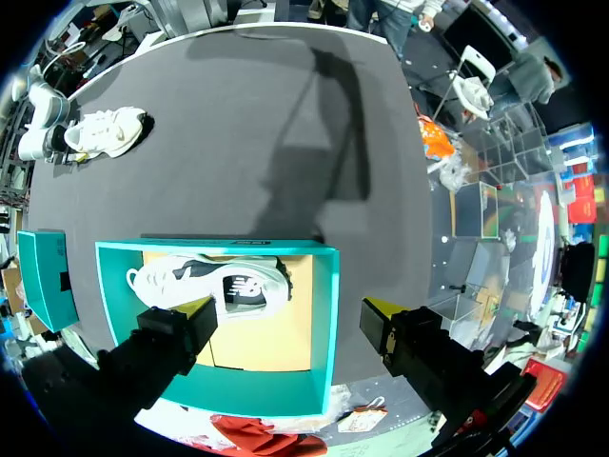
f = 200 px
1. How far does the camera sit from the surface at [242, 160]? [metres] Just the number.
0.36
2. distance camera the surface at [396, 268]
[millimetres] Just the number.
386
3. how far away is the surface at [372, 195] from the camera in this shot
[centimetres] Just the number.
38
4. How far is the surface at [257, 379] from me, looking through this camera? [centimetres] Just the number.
32
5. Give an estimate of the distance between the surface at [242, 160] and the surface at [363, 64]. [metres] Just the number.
0.42
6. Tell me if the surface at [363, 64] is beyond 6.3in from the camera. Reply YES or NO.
YES
